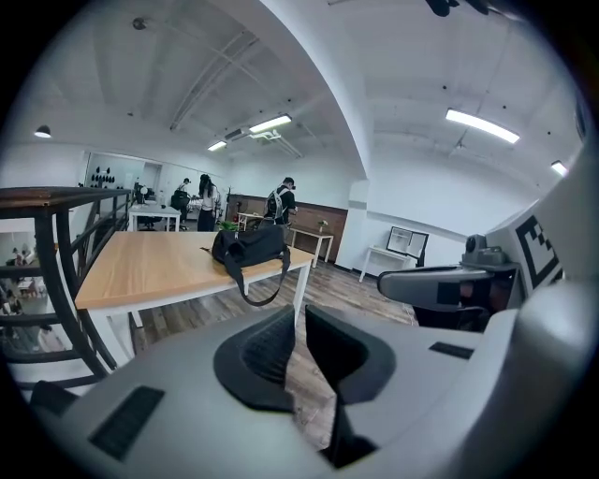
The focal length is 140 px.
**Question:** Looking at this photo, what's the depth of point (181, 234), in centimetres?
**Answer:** Around 82.4 cm

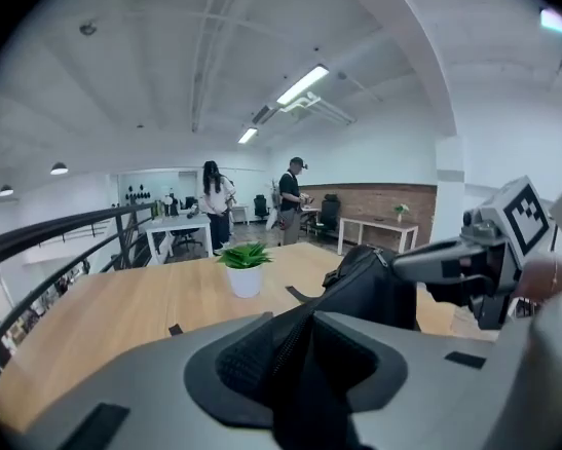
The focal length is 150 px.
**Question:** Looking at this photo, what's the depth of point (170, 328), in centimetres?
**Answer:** Around 26.3 cm

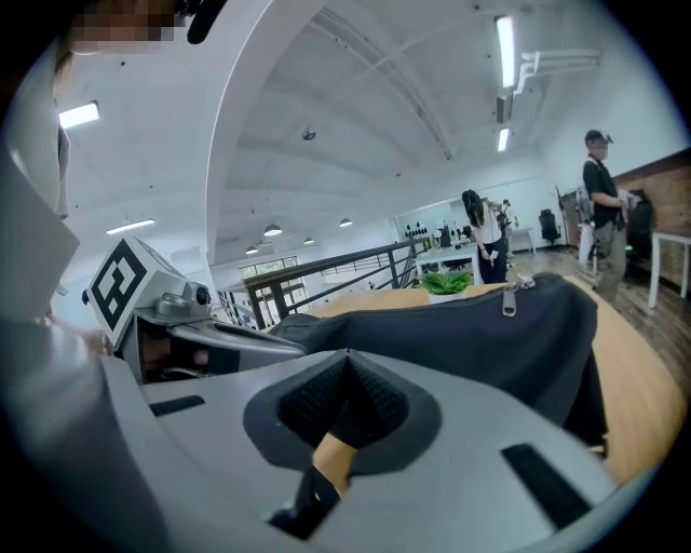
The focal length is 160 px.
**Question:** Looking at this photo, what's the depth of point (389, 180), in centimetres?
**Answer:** Around 518.5 cm

